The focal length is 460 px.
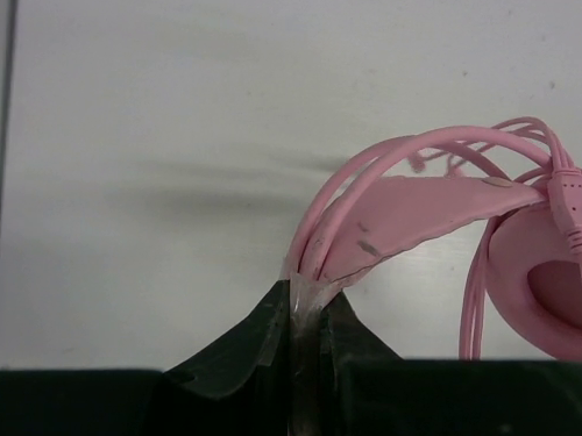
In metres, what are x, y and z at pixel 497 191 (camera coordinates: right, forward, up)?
(0.067, 0.144, 0.009)

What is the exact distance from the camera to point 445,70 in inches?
16.19

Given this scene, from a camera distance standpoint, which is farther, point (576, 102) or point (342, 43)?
point (576, 102)

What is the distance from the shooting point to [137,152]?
0.364 meters

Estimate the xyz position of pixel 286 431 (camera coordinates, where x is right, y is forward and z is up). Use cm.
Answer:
(-0.1, 11.4, -5.5)

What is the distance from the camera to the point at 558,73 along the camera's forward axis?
433 millimetres

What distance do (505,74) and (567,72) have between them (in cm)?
7.1

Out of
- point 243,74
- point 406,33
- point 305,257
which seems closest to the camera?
point 305,257

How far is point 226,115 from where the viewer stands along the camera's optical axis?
37.6cm

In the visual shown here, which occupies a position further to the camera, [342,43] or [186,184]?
[342,43]

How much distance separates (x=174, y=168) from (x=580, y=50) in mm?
407

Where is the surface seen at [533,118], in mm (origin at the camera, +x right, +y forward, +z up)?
(228, 415, 94)

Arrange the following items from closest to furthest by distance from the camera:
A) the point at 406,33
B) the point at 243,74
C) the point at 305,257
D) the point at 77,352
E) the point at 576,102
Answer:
the point at 305,257
the point at 77,352
the point at 243,74
the point at 406,33
the point at 576,102

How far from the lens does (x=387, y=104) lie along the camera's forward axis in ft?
1.313

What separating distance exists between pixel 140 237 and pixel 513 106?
0.356 meters

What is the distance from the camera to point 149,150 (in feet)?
1.198

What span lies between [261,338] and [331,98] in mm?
325

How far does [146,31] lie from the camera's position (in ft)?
1.211

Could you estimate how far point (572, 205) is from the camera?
0.511ft

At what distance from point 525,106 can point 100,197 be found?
0.387 m

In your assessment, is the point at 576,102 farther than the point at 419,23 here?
Yes

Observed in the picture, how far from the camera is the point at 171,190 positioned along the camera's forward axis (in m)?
0.367

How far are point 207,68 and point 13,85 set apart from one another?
0.141 meters
